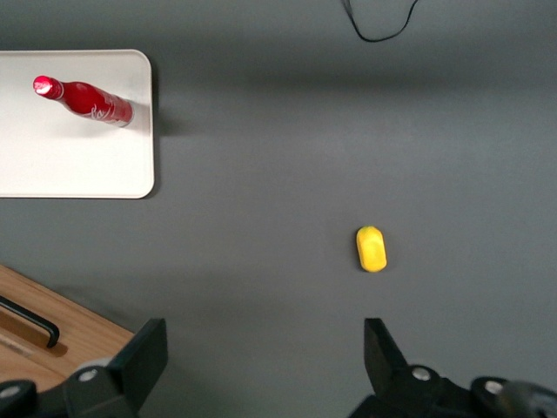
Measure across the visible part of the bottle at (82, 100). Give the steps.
Real size ≈ 5.0 cm
Edges: (77, 114), (89, 84)
Size in pixels = √((89 − 77)² + (114 − 84)²) = 32 px
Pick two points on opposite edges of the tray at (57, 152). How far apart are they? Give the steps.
Real size ≈ 27.0 cm
Edges: (77, 50), (77, 197)
Size in pixels = 197 − 50 = 147 px
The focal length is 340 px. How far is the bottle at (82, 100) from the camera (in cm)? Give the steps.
Depth = focal length × real size / size in pixels = 340 × 5.0 / 32 = 53.1 cm
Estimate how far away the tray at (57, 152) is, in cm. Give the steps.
Depth = focal length × real size / size in pixels = 340 × 27.0 / 147 = 62.4 cm
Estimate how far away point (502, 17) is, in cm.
57.2
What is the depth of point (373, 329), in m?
0.125
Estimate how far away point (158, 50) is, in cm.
60.3
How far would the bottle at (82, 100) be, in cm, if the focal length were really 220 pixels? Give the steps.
Depth = focal length × real size / size in pixels = 220 × 5.0 / 32 = 34.4 cm
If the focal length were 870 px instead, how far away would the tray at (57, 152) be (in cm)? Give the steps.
Depth = focal length × real size / size in pixels = 870 × 27.0 / 147 = 159.8 cm
